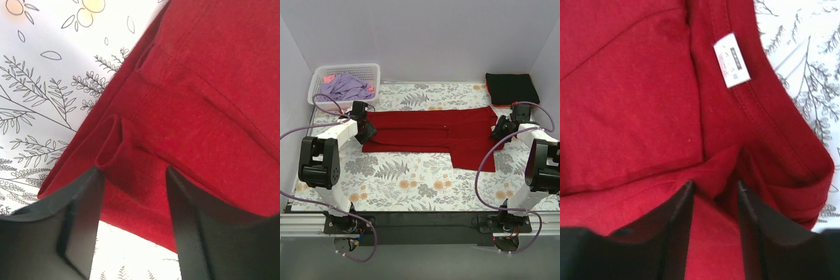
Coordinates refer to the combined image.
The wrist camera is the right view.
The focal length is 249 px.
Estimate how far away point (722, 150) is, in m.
0.168
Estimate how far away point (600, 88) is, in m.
0.188
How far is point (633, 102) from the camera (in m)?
0.182
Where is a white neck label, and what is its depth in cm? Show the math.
Position in the image: (732, 66)
Edge pixels: (722, 38), (739, 84)
Apparent size = √((739 − 722)² + (84 − 38)²) = 49 px
Physical size ≈ 2.7 cm
Depth = focal length × physical size / apparent size = 249 × 2.7 / 49 = 13.7 cm
